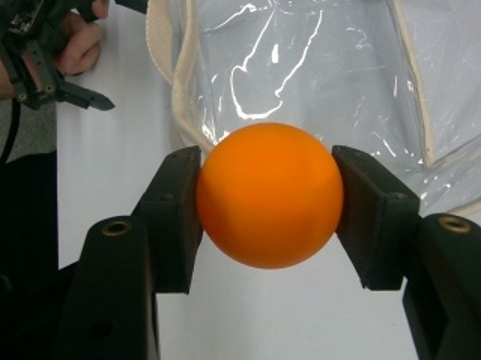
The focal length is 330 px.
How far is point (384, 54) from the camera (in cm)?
34.3
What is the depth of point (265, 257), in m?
0.093
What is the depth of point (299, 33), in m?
0.356
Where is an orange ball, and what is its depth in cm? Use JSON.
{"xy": [268, 183], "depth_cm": 8.9}
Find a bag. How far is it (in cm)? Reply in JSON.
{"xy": [399, 77], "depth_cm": 33.8}
